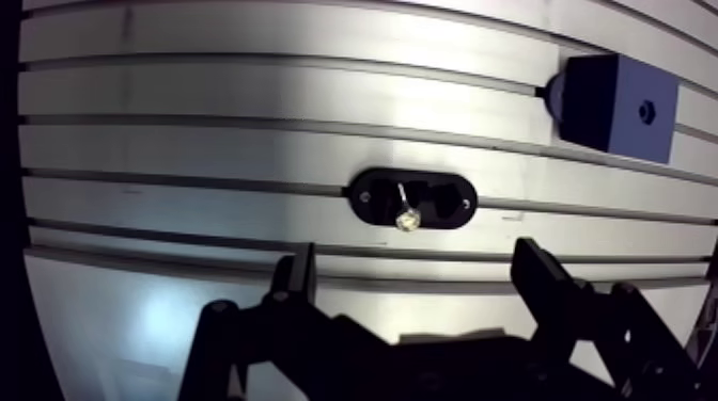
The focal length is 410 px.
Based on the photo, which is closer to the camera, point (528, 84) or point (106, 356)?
point (528, 84)

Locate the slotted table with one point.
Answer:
(214,149)

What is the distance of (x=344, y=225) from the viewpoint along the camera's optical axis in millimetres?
332

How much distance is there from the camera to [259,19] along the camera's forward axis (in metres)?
0.28

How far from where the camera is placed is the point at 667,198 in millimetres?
342

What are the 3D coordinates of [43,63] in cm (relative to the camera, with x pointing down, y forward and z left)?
(-12.8, 28.2, 27.2)

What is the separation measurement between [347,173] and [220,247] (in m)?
0.12

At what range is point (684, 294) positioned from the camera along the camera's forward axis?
367mm

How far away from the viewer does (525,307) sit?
1.149 ft

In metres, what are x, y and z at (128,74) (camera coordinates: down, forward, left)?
(-0.106, 0.288, 0.174)

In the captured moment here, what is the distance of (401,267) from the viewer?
0.35 meters

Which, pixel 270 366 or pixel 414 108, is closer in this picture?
pixel 414 108

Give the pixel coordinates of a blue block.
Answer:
(618, 106)

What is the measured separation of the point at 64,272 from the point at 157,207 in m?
0.12

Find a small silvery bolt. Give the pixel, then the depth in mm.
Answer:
[406, 213], 280 mm

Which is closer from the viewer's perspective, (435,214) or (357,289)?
(435,214)

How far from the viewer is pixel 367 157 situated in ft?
1.04

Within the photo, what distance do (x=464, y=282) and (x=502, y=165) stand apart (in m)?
0.11

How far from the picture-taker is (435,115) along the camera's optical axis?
31.1cm
